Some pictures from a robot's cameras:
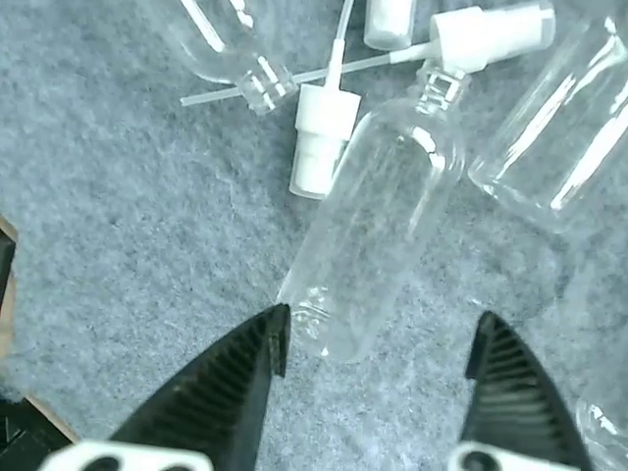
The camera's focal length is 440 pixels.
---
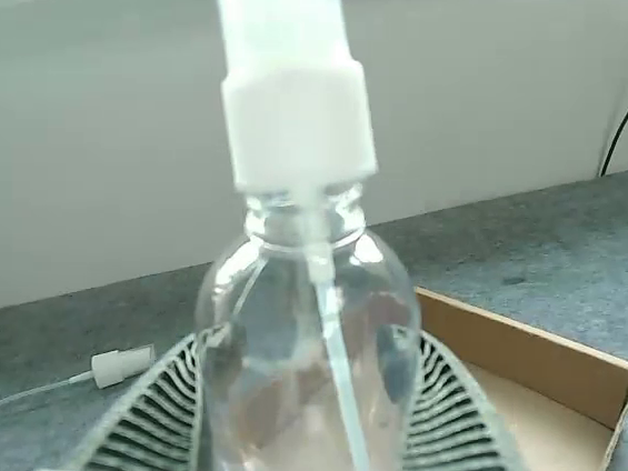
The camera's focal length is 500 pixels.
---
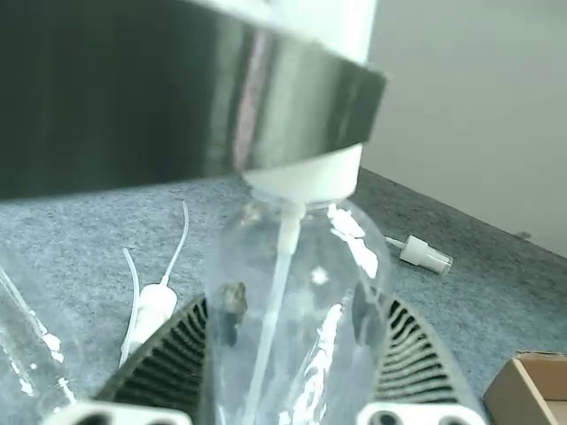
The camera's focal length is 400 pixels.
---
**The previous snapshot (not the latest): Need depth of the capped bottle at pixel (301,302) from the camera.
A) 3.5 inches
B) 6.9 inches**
A) 3.5 inches

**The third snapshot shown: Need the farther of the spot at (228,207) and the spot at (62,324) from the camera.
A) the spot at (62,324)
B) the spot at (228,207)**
B) the spot at (228,207)

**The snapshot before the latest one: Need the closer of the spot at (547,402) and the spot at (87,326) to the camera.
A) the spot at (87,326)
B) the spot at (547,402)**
B) the spot at (547,402)

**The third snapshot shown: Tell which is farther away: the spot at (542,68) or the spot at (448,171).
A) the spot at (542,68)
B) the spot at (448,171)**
B) the spot at (448,171)

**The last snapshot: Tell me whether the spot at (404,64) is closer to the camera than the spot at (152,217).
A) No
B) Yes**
A) No

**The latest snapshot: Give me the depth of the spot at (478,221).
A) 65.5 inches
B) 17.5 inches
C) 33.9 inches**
B) 17.5 inches

